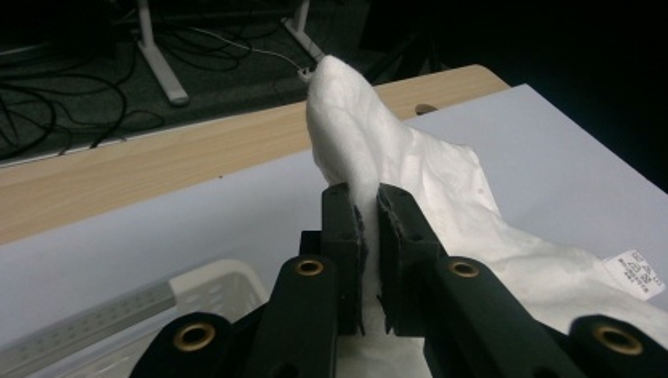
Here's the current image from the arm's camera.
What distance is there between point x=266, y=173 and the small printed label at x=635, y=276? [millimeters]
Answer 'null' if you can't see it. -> Roughly 451mm in a straight line.
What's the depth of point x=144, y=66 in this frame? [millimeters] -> Around 1402mm.
